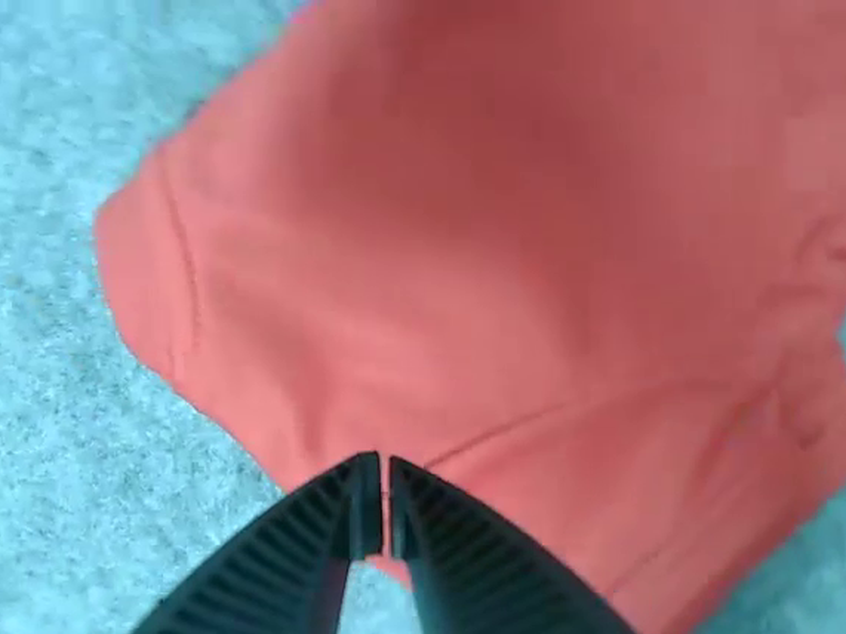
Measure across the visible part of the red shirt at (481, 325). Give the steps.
Physical size ≈ 21.0 cm
Edges: (119, 325), (840, 325)
Size in pixels = 840 - 119 = 721 px
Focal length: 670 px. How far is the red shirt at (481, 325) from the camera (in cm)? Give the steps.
Distance = focal length * physical size / size in pixels = 670 * 21.0 / 721 = 19.5 cm
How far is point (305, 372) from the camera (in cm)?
19.2
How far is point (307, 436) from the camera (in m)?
0.195
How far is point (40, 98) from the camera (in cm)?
20.0
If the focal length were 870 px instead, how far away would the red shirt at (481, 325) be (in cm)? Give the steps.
Distance = focal length * physical size / size in pixels = 870 * 21.0 / 721 = 25.3 cm
